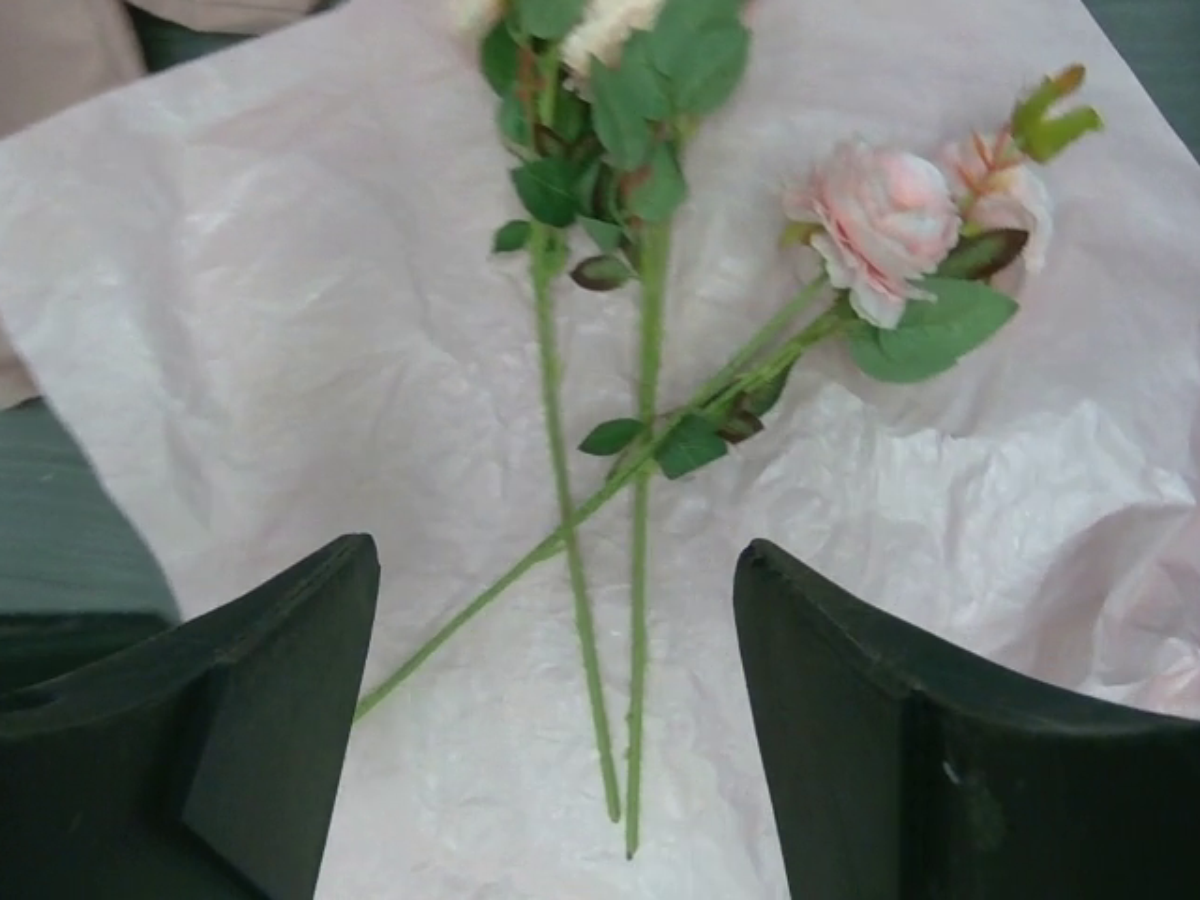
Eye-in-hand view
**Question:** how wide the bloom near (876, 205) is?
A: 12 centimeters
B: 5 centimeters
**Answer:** B: 5 centimeters

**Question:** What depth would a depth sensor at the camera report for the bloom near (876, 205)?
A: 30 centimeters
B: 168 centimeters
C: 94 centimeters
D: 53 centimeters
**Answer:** A: 30 centimeters

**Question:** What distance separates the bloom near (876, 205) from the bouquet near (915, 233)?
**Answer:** 2 centimeters.

